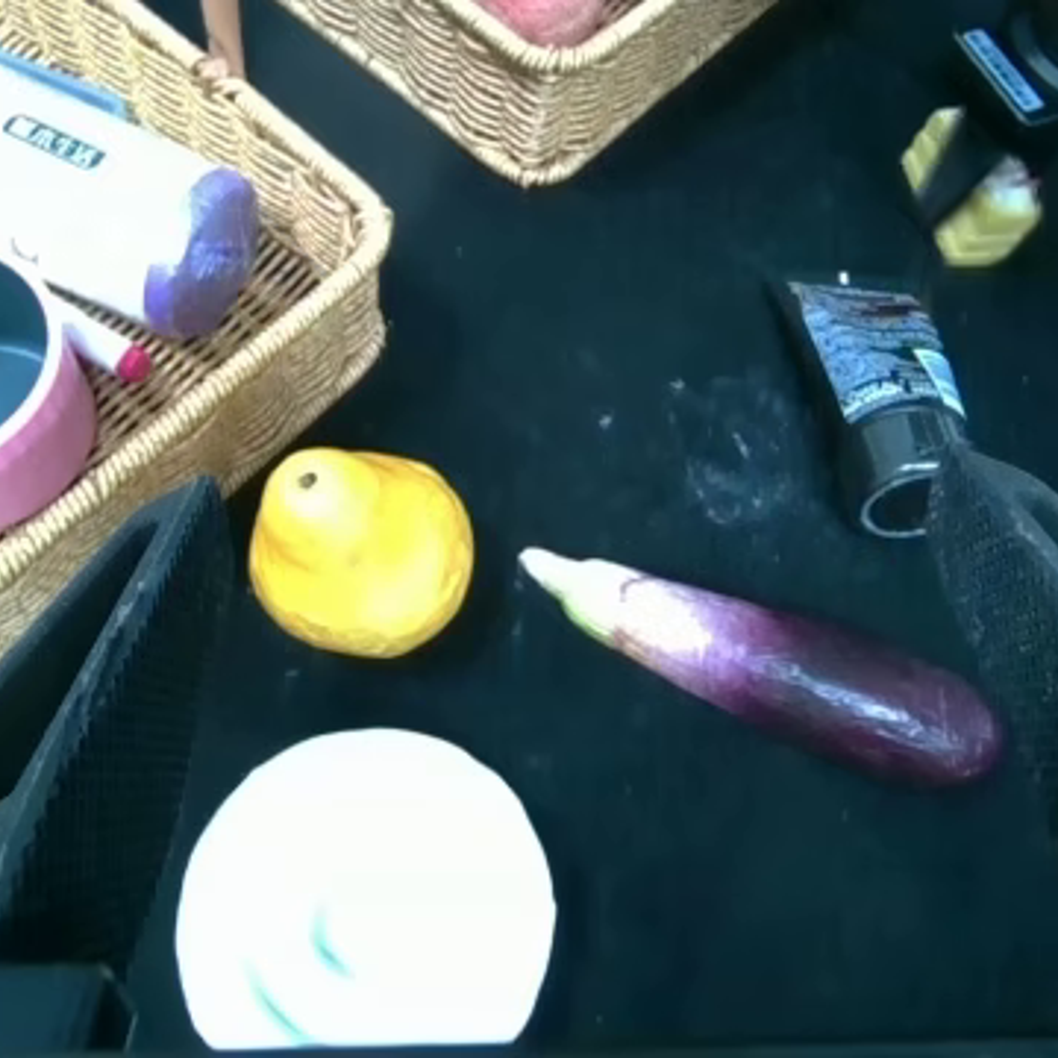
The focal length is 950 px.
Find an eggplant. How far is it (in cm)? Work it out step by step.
Position in the image: (824, 686)
Edges: (529, 550), (994, 763)
Span in pixels = sqrt((994 - 529)^2 + (763 - 550)^2) = 511 px
Physical span: about 17.1 cm
Depth = focal length * physical span / span in pixels = 950 * 17.1 / 511 = 31.8 cm
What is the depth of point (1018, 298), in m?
0.434
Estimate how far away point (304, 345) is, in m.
0.317
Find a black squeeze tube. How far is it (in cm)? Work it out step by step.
Position in the image: (862, 336)
Edges: (821, 417), (950, 374)
Span in pixels = sqrt((950 - 821)^2 + (417 - 374)^2) = 136 px
Physical span: about 5.1 cm
Depth = focal length * physical span / span in pixels = 950 * 5.1 / 136 = 35.6 cm
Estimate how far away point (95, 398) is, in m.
0.347
